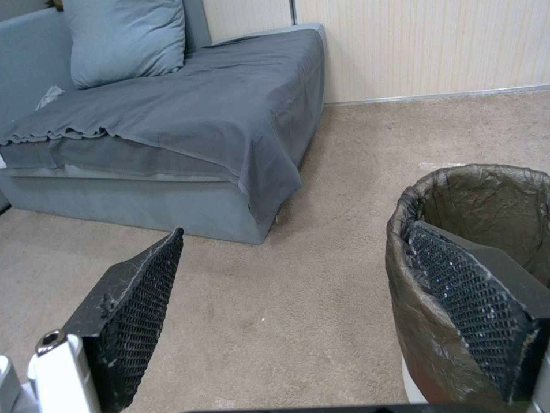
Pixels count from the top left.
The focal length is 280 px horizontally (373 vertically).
If I'm looking through this camera, how far away is the surface at (198, 90)?
A) 189 millimeters
B) 403 millimeters
C) 858 millimeters
C) 858 millimeters
If I'm looking through this camera, how far away is the surface at (77, 227)?
A) 2265 millimeters
B) 1075 millimeters
C) 511 millimeters
D) 4769 millimeters
B) 1075 millimeters
If I'm looking through this camera, how far away is the surface at (252, 359)?
A) 583 millimeters
B) 1025 millimeters
A) 583 millimeters
